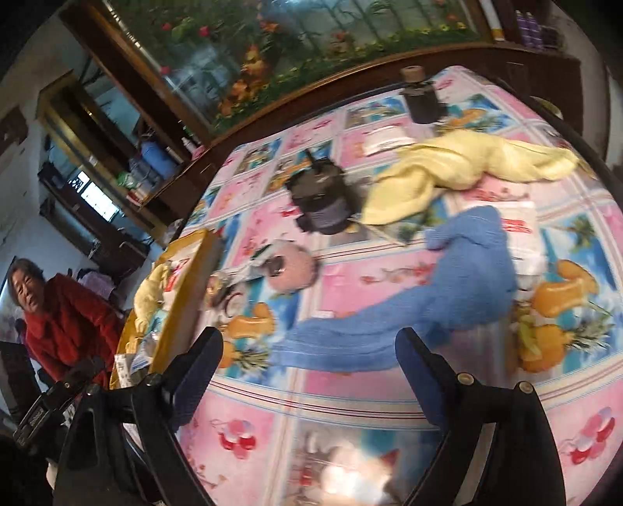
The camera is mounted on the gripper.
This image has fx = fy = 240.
Give me the depth of the point at column 489, row 361. Tell me briefly.
About 11.6 cm.

Point to the blue towel, then give the depth in cm. Don't guess: give skip if it isn't shown.
column 447, row 295, 12.8 cm

Using depth, how far is the dark round jar at column 424, row 104 from the point at column 437, row 219? Answer in a sentence. Don't guess: give skip if it isn't shown.
I'd say 21.7 cm.

